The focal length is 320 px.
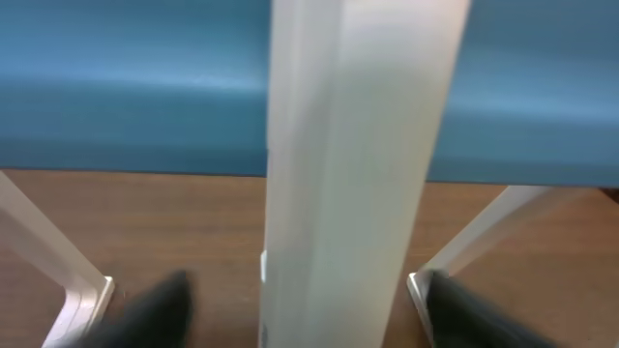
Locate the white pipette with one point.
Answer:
(358, 164)

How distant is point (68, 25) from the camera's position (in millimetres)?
61

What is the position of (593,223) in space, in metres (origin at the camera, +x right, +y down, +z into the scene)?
(0.376, 0.063, 0.415)

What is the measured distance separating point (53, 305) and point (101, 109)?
272 mm

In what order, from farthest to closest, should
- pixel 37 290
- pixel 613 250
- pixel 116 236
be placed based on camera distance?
1. pixel 613 250
2. pixel 116 236
3. pixel 37 290

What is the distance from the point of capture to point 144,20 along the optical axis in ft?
0.200

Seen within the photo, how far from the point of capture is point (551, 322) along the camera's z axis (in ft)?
0.948

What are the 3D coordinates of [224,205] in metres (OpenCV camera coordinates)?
(-0.096, 0.034, 0.366)

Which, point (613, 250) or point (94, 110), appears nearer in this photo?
point (94, 110)

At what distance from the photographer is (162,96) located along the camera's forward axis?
65 millimetres

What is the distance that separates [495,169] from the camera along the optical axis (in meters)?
0.086

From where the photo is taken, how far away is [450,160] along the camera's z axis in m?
0.082

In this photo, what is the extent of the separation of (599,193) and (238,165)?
609 mm

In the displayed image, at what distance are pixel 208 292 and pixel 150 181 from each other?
179 millimetres

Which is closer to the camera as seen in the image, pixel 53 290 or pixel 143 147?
pixel 143 147

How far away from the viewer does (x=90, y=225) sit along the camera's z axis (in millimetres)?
320

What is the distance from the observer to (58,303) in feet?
0.835
